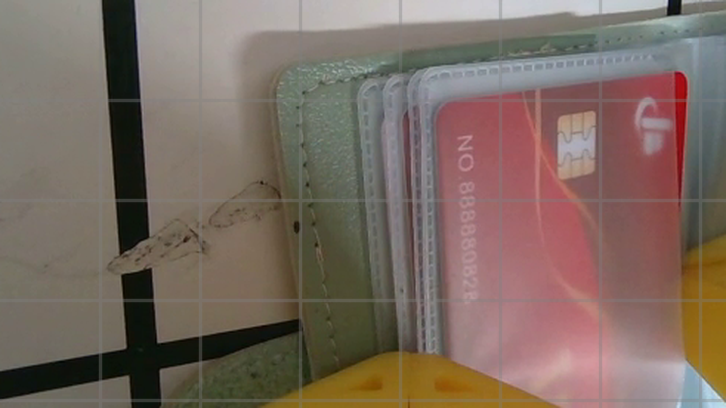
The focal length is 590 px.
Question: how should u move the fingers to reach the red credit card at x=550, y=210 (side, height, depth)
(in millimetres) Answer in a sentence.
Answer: The red credit card at x=550, y=210 is 24 millimeters right, 22 millimeters up and 17 millimeters forward.

